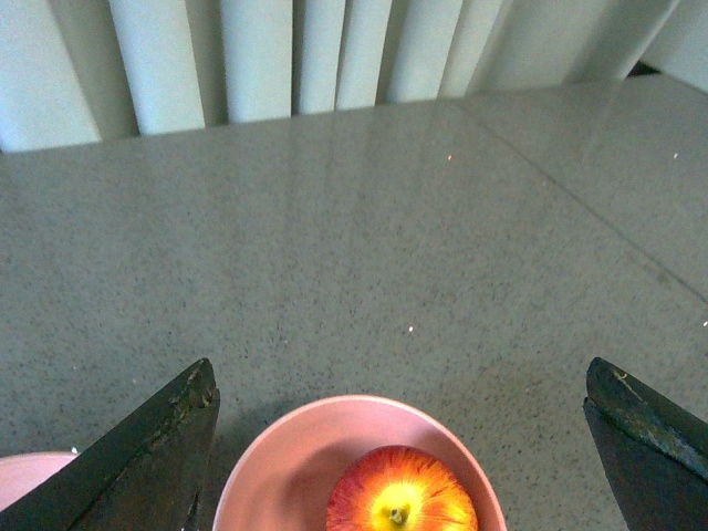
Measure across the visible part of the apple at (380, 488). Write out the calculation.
Physical span: about 5.8 cm
Edge pixels: (334, 488), (464, 488)
Span in the image = 464 - 334 = 130 px
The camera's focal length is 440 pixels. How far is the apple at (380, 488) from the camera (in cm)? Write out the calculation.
Distance = focal length * physical span / span in the image = 440 * 5.8 / 130 = 19.6 cm
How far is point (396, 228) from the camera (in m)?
0.433
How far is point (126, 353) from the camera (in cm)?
29.6
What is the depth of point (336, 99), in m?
0.572
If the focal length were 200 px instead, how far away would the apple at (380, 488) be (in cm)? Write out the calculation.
Distance = focal length * physical span / span in the image = 200 * 5.8 / 130 = 8.9 cm
